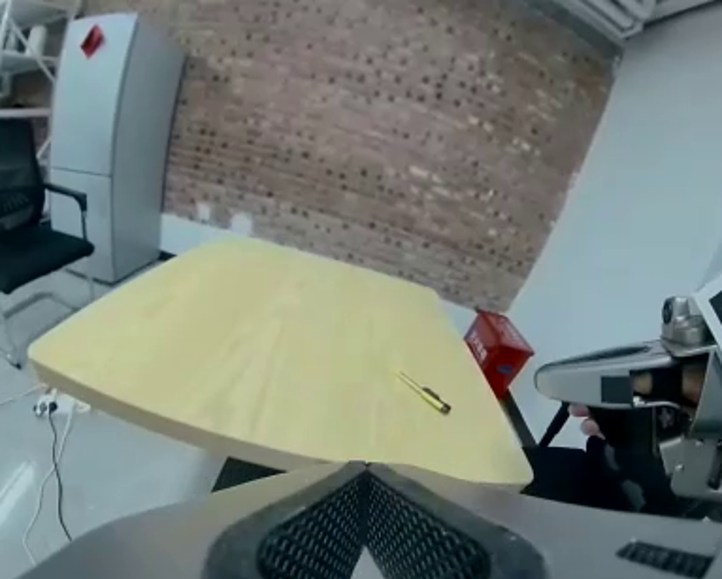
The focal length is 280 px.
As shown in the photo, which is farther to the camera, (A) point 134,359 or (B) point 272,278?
(B) point 272,278

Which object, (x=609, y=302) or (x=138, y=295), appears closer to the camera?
(x=138, y=295)

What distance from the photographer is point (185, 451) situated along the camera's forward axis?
775 millimetres

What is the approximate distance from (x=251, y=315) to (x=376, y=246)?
4.995 feet

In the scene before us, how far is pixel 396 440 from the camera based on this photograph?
26.4cm

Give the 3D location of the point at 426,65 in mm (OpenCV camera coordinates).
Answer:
(371, -1304, 1427)

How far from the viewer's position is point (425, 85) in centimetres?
147.6

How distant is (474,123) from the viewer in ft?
5.05

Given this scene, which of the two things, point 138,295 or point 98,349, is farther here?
point 138,295

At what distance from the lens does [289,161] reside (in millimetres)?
1669

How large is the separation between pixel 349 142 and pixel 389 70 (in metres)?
0.48

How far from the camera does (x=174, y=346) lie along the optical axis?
0.940ft

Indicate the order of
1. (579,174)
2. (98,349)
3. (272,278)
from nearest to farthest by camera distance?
(98,349)
(272,278)
(579,174)

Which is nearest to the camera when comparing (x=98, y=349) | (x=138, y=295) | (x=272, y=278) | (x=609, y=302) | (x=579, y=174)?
(x=98, y=349)

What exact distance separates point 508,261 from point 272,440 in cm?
198.4

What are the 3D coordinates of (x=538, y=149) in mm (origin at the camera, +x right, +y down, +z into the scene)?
(1096, -901, 1554)

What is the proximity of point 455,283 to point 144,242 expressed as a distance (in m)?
2.15

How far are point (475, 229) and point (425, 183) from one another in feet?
1.45

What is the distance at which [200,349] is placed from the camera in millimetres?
296

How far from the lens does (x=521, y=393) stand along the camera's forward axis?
1612 mm

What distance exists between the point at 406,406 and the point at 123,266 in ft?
6.38

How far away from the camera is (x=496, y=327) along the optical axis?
1.30m

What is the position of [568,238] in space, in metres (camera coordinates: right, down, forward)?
(1.295, -0.350, 1.563)
